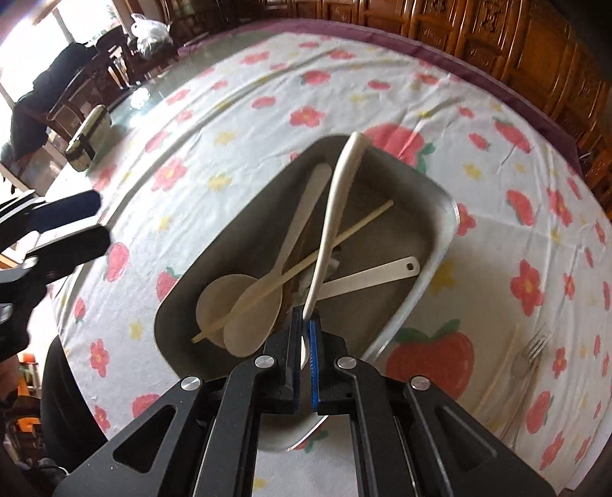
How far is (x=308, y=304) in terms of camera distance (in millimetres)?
109

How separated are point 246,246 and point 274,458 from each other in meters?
0.175

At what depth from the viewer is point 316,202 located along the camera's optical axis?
171mm

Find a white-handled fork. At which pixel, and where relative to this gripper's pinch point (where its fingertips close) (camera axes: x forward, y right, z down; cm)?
(337,207), offset (-4.8, 1.0, -5.4)

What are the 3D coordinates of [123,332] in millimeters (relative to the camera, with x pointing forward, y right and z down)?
(185, -190, 78)

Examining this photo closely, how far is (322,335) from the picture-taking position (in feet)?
0.326

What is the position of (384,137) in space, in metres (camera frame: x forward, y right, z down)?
(0.231, 0.090, -0.136)

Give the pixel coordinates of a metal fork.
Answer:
(534, 348)

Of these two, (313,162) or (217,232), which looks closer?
(313,162)

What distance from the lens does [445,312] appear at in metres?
0.164

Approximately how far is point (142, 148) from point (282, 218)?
0.982 ft

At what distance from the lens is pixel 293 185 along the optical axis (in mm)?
174

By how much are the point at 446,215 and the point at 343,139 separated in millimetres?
96

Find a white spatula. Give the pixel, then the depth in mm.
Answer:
[383, 272], 159 mm

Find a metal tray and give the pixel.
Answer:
(440,245)

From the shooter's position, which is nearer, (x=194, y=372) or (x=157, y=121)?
(x=194, y=372)

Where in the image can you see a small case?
[88,138]

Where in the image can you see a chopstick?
(497, 377)

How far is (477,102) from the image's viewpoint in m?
0.254

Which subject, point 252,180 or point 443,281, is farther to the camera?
point 252,180

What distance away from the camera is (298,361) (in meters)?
0.085

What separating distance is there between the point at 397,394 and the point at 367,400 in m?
0.017

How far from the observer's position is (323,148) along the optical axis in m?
0.170
